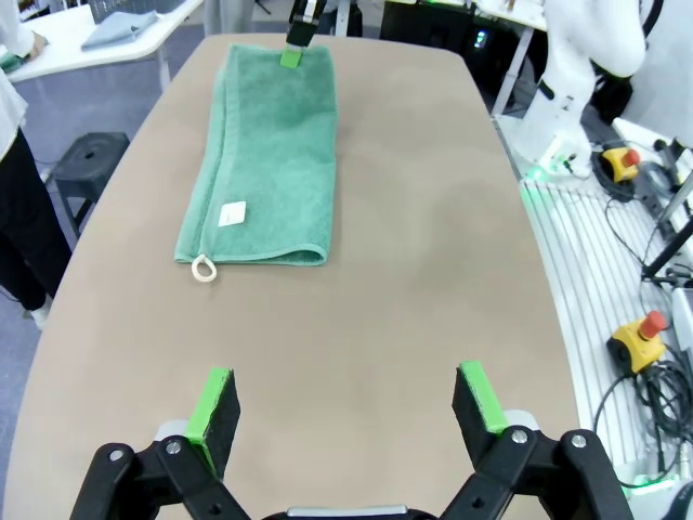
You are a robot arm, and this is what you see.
Input: What's the camera's distance to point (311,195)? Reply in plain English.
Output: The distance from the camera to point (311,195) comes out to 480 mm.
Input: Camera distance of point (62,486)? Reply in plain English.
Output: The range from the camera to point (62,486) is 261 mm.
Input: What's the straight distance from point (399,174) over to point (62,486)? Reply in plain English.
Output: The distance separating point (399,174) and point (62,486) is roughly 553 mm.
Input: Measure how far point (671,391) and point (311,195) are from each other. Reply in plain English.
Output: The 3D distance between point (671,391) and point (311,195) comes to 717 mm.
